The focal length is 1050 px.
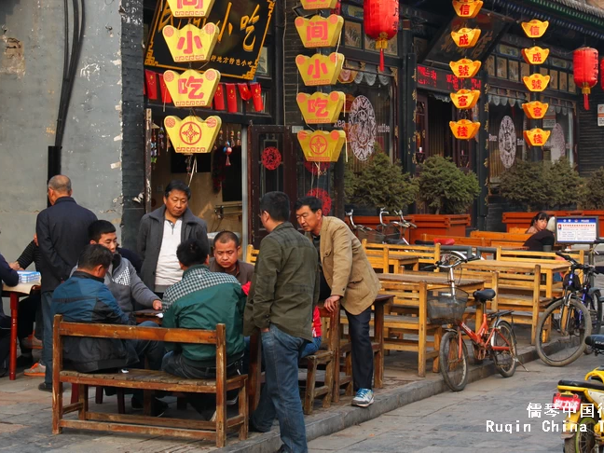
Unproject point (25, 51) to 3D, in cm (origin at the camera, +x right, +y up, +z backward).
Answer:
(-307, 194, -1167)

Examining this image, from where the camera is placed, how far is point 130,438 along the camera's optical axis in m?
6.99

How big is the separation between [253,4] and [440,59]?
777 centimetres

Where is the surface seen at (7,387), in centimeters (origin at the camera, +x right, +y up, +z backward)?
(-248, -136, -885)

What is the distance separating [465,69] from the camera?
18870 mm

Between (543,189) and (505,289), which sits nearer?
(505,289)

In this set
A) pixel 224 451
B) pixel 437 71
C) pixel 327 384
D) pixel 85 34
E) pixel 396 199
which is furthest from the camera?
pixel 437 71

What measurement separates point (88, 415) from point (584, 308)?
222 inches

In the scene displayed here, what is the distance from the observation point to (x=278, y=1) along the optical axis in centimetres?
1497

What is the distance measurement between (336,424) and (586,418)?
2.26m

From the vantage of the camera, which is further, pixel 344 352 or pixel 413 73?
pixel 413 73

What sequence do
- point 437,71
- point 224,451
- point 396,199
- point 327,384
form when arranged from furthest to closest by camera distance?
point 437,71
point 396,199
point 327,384
point 224,451

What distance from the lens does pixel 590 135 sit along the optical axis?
2760cm

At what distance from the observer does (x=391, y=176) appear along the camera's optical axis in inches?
685

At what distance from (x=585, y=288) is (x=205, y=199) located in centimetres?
706

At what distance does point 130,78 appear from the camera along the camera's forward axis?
1156 centimetres

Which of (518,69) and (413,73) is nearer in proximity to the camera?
(413,73)

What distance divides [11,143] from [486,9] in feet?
38.3

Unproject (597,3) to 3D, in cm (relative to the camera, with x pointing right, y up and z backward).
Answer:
(794, 601, -2838)

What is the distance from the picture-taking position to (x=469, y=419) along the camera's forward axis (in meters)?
8.18

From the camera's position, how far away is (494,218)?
23.2 m

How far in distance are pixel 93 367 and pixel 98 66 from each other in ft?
17.4

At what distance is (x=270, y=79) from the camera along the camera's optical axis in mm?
14911
